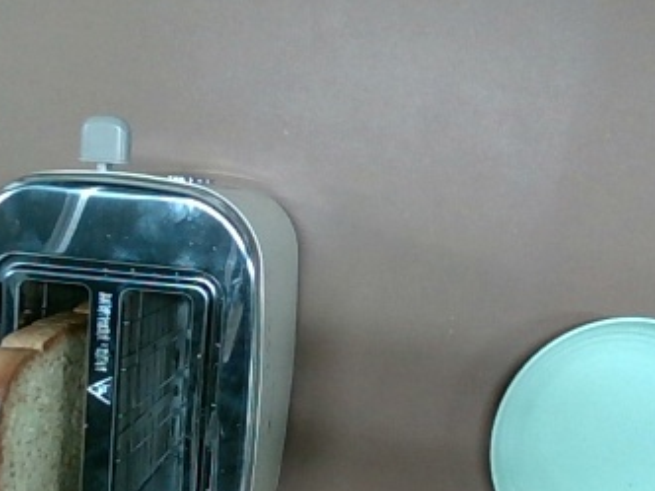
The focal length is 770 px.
Operator: What's the depth of the spot at (581, 186) in this frame?
[a] 18.2 cm
[b] 31.6 cm
[c] 54.6 cm
Robot: [c]
Operator: From this vantage point, how far off is the spot at (543, 215)?
[a] 124.8 cm
[b] 82.8 cm
[c] 55.0 cm
Robot: [c]
Operator: Tell me how far it is between the spot at (581, 186) and the spot at (543, 215).
[a] 3.5 cm
[b] 11.2 cm
[c] 20.2 cm
[d] 6.2 cm
Robot: [a]
Operator: How far into the scene is the spot at (577, 127), counting from the camera?
[a] 26.2 cm
[b] 54.3 cm
Robot: [b]
